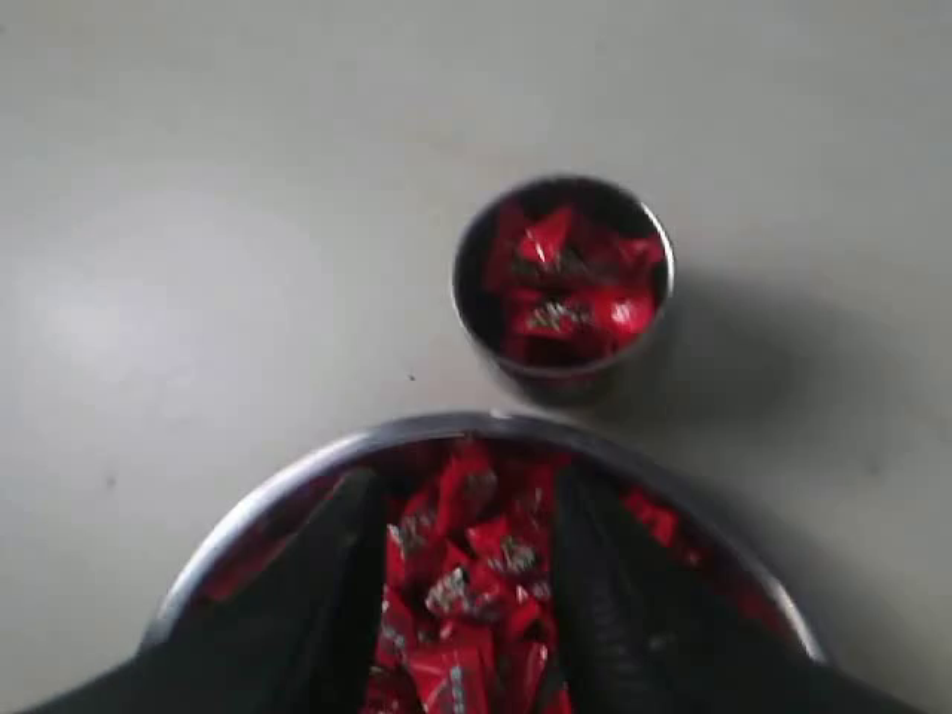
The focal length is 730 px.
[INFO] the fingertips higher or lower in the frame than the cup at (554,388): Lower.
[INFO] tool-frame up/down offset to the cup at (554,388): Down: 25 millimetres.
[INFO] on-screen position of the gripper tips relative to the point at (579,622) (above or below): Above.
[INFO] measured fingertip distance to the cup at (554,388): 109 millimetres.
